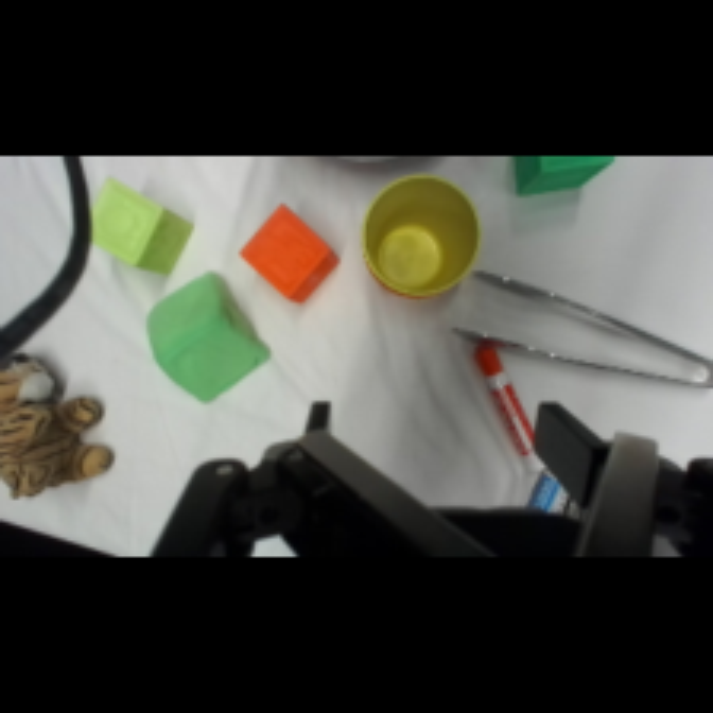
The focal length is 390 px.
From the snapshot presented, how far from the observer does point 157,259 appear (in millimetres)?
344

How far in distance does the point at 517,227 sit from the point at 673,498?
30.4cm

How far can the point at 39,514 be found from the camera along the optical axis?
1.311 ft

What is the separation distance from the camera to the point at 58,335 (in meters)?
0.385

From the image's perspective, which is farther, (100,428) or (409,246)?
(100,428)

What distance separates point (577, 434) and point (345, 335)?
264mm

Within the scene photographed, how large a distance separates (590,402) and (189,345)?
1.202ft

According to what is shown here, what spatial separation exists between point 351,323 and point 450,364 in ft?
0.332

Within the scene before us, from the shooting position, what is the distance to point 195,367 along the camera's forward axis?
13.79 inches

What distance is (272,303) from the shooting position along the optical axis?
370 mm

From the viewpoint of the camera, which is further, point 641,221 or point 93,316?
point 93,316

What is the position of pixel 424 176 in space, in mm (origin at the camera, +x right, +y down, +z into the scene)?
(44, -122, 253)

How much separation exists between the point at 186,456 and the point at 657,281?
1.559 ft

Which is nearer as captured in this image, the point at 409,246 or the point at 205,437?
the point at 409,246

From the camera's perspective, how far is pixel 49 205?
377 mm

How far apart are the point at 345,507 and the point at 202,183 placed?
0.374m

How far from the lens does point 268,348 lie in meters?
0.374

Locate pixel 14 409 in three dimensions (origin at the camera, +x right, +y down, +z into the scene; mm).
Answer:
(-294, 41, 329)

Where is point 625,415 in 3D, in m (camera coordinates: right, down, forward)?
(0.247, 0.050, 0.355)

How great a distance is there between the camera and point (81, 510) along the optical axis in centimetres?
39.7

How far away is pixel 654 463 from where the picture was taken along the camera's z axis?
9.8 cm
